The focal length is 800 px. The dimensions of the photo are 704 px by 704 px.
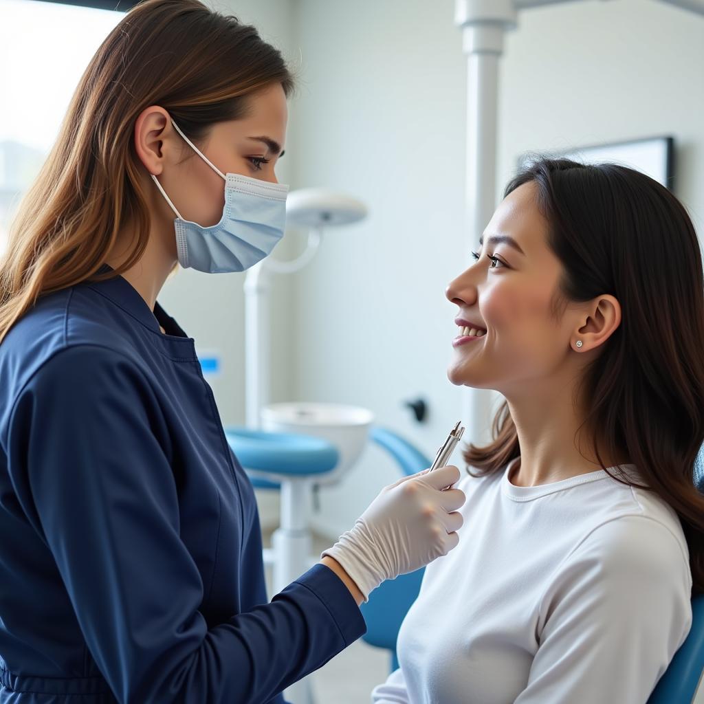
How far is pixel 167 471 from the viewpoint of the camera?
829mm

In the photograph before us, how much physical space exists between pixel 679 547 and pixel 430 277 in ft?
8.41

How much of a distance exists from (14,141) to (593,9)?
7.94 feet

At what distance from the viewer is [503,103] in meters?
3.08

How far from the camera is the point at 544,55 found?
2.92 metres

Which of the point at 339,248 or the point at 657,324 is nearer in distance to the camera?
the point at 657,324

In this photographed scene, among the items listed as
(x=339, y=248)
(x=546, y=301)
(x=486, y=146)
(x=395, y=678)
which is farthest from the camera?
(x=339, y=248)

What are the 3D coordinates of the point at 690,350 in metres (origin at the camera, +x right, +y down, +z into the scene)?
(0.45, 0.00, 1.07)

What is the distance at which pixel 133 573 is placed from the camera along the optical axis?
765 mm

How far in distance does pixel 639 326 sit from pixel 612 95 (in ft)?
6.07

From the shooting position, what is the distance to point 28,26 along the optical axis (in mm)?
3422

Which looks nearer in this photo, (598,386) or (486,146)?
(598,386)

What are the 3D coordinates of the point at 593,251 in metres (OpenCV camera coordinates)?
(0.33, -0.14, 1.09)

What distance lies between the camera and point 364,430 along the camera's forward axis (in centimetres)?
263

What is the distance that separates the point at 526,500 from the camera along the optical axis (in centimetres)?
115

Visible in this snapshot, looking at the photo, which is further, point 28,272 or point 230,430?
point 230,430

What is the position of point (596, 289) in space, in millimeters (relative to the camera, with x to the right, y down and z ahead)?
(335, -86, 1095)

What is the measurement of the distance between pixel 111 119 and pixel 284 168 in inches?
135

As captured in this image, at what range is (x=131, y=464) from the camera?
779 mm

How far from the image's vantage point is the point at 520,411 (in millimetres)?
1193

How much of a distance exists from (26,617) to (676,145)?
2.28 metres

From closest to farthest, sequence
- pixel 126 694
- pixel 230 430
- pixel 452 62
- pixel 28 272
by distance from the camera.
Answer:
pixel 126 694, pixel 28 272, pixel 230 430, pixel 452 62

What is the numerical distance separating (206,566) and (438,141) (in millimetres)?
2778
